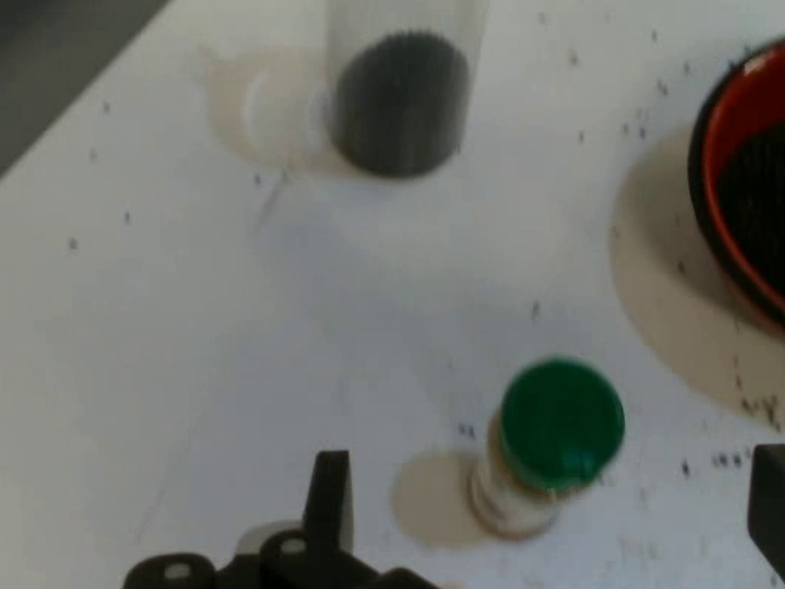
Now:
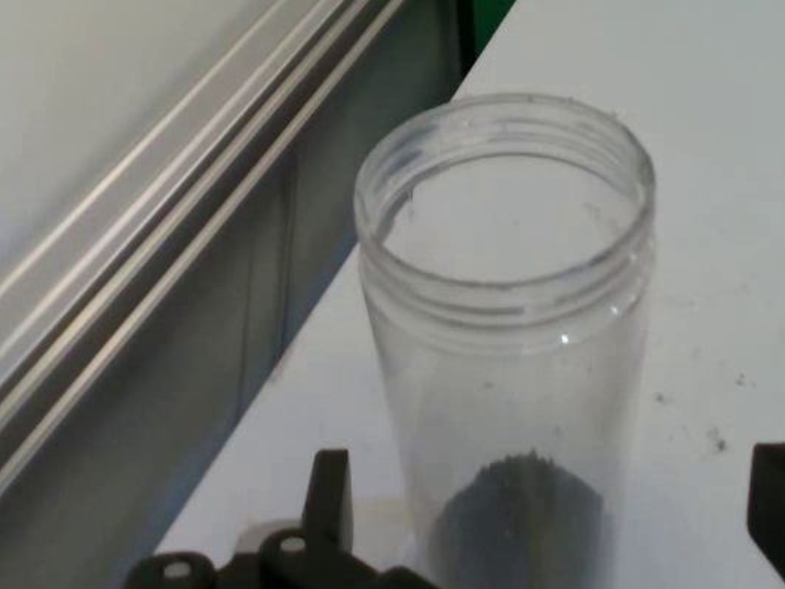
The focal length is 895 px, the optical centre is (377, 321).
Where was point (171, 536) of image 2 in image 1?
[140, 46]
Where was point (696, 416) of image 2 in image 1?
[565, 40]
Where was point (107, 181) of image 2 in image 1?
out of view
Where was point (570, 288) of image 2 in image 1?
out of view
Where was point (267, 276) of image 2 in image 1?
out of view
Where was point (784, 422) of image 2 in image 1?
[626, 57]
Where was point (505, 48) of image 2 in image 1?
out of view
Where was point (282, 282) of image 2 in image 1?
out of view
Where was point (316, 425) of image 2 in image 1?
out of view
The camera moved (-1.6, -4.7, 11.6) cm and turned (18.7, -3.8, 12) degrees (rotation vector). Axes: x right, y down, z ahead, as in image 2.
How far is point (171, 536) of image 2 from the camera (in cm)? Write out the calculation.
Same point in image 1: (140, 46)
Lens distortion: small
Without the rotation = (140, 46) rotated by (-18.7, 3.8, -12) degrees = (190, 392)
Parallax in y = 392 - 536 = -144 px
Pixels from centre = 392 - 321 = 71 px
Depth = (focal length * move down - pixels from centre * move ahead) / parallax = (895 * (-4.7) - 71 * 11.6) / (-144) = (-4206.5 - 823.6) / (-144) = -5030.1 / (-144) = 34.9 cm
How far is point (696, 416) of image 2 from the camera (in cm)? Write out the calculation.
Same point in image 1: (565, 40)
Lens distortion: small
Without the rotation = (565, 40) rotated by (-18.7, 3.8, -12) degrees = (586, 300)
Parallax in y = 300 - 416 = -116 px
Pixels from centre = 300 - 321 = -21 px
Depth = (focal length * move down - pixels from centre * move ahead) / parallax = (895 * (-4.7) - (-21) * 11.6) / (-116) = (-4206.5 - (-243.6)) / (-116) = -3962.9 / (-116) = 34.2 cm
